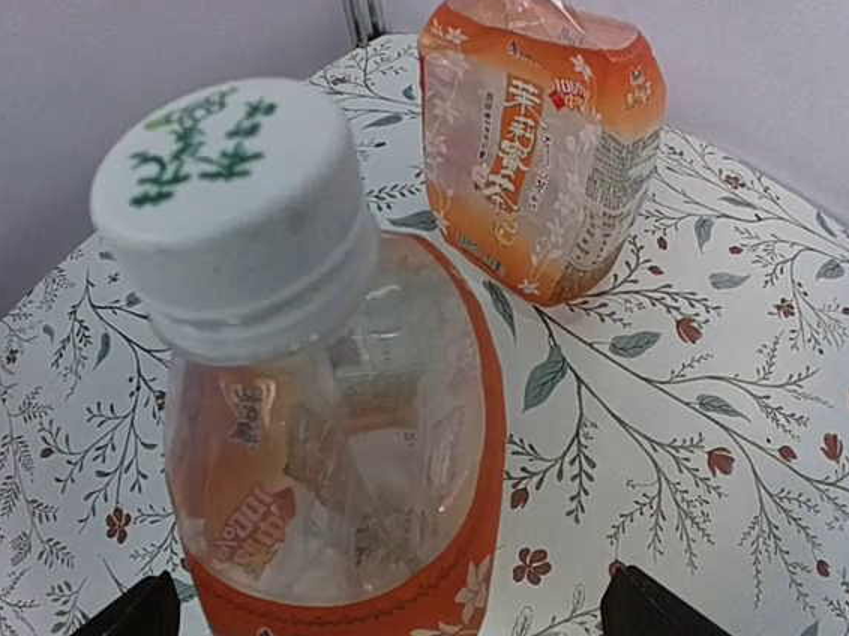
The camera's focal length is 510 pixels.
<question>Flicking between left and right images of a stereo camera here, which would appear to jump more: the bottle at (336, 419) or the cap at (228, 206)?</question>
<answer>the cap</answer>
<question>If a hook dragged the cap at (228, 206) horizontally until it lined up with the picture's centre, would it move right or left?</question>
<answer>right</answer>
